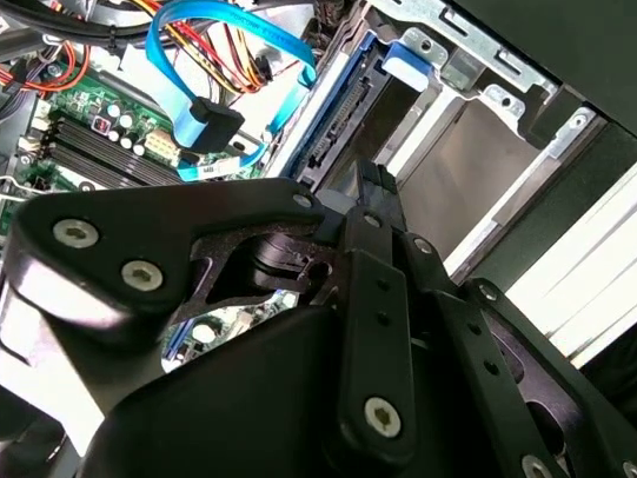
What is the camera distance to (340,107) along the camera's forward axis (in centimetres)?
17.5

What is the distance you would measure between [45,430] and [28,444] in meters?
0.014

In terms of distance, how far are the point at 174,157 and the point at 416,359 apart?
278mm

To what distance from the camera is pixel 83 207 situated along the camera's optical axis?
7.9 centimetres

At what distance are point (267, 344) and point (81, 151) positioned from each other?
308 mm

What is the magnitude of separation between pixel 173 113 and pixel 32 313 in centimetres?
6.9

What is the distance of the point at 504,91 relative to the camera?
16.0 centimetres

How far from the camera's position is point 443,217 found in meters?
0.264

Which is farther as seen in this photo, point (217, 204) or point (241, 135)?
point (241, 135)

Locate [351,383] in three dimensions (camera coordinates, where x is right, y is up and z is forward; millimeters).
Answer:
(5, -21, 68)

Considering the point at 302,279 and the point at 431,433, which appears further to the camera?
the point at 302,279

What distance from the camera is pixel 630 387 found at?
0.427 meters

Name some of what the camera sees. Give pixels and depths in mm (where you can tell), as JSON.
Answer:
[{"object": "disk", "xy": [340, 100], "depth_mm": 174}, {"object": "curved blue cable", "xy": [229, 14]}]

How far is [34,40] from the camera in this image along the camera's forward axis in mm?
269

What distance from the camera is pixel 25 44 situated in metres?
0.262

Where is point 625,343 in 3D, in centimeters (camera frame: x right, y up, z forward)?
(28.6, -9.7, 42.2)

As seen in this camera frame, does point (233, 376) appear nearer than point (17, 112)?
Yes

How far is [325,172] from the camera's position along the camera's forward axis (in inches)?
7.33
